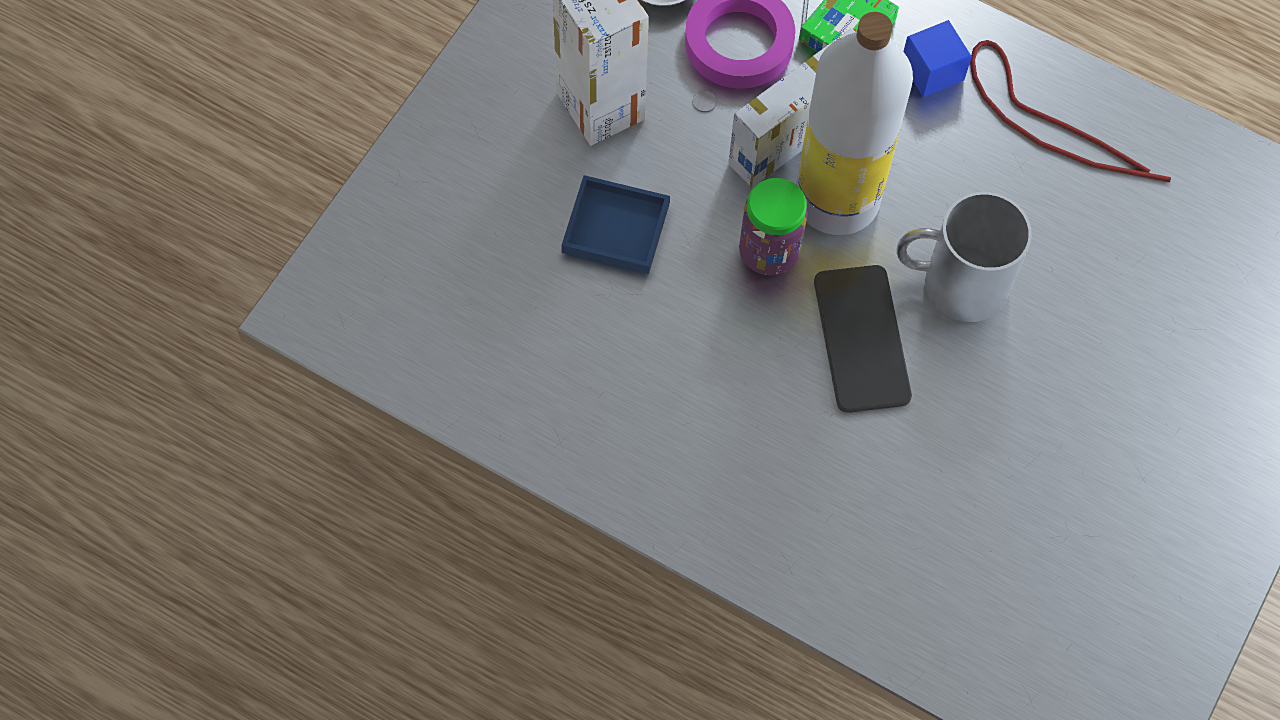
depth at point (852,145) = 1.85 meters
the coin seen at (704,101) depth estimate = 2.07 meters
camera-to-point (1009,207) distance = 1.91 meters
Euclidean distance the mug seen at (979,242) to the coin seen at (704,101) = 0.32 meters
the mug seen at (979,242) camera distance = 1.99 meters
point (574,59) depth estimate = 1.95 meters
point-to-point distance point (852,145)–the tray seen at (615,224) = 0.28 meters
